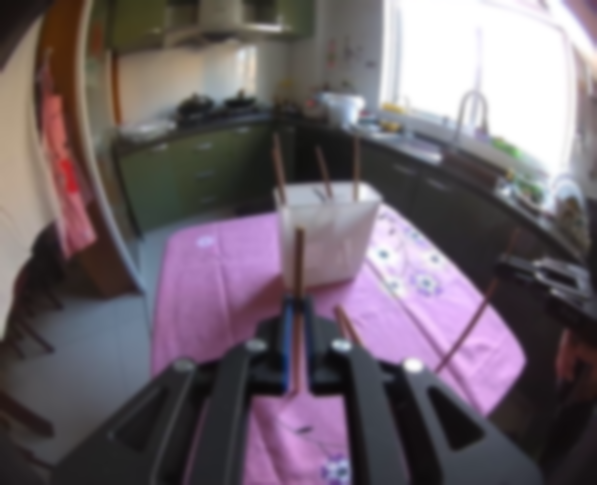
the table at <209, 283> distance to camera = 38.2 cm
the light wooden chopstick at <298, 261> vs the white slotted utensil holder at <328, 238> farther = the white slotted utensil holder
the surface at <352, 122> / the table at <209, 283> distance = 135.6 cm
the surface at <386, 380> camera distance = 6.4 cm
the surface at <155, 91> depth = 138.8 cm
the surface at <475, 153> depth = 98.6 cm
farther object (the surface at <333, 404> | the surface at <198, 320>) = the surface at <198, 320>
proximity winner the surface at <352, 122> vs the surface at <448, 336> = the surface at <448, 336>
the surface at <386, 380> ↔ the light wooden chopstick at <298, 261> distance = 8.1 cm
